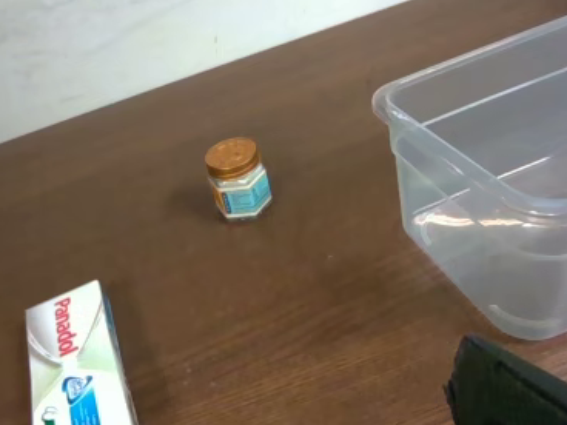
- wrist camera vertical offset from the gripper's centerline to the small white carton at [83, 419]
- 140 millimeters down
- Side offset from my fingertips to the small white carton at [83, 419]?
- 64 millimeters left
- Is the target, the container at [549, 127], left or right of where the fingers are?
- Right
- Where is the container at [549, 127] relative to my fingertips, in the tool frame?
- 222 millimeters right, 36 millimeters down, 243 millimeters forward
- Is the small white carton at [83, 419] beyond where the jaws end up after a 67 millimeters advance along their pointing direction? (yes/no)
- Yes
